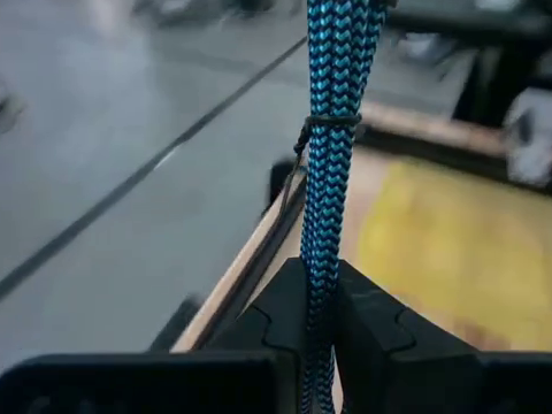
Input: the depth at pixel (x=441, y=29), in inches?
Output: Approximately 36.8 in.
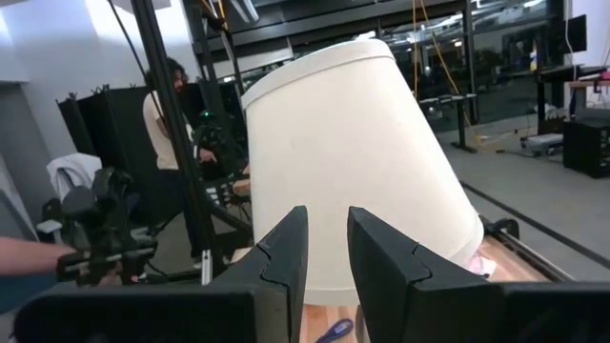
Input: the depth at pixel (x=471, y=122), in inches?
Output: Approximately 197.9 in.
